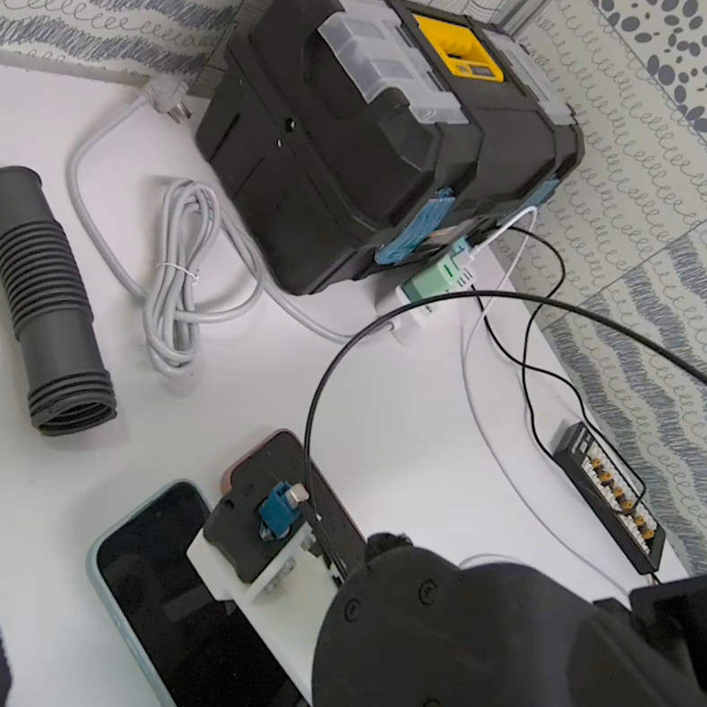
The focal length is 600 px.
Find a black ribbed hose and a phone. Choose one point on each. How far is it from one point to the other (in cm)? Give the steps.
Black ribbed hose: at (71, 399), depth ≈ 33.3 cm
Phone: at (214, 674), depth ≈ 32.9 cm
Difference in the image plane ≈ 16.2 cm
Depth difference = 33.3 - 32.9 = 0.4 cm
Distance = √(difference in the image plane² + depth difference²) = √(16.2² + 0.4²) = 16.2 cm
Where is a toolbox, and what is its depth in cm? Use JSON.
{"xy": [387, 127], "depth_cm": 43.2}
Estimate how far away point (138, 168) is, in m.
0.519
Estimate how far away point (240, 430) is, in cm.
43.6
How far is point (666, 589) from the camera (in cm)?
19.9
